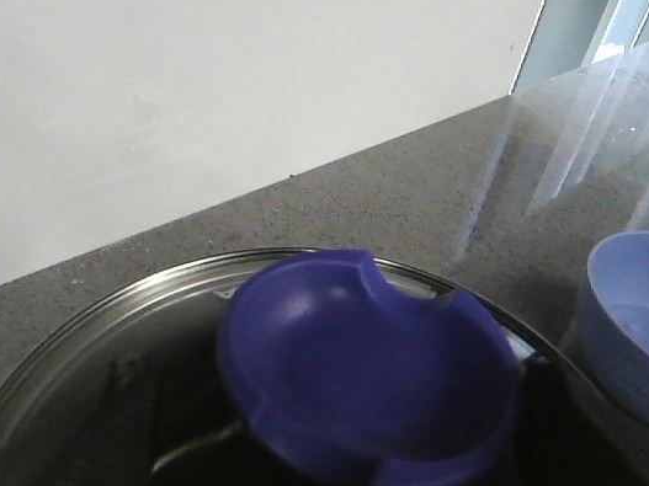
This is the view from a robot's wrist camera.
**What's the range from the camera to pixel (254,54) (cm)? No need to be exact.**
around 41 cm

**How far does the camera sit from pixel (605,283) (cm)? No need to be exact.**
around 39 cm

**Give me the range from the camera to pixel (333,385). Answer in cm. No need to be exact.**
around 12 cm

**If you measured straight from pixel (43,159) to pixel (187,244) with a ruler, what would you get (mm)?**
around 111 mm

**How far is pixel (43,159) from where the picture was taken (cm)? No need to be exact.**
around 35 cm

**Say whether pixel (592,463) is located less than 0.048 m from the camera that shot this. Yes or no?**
no

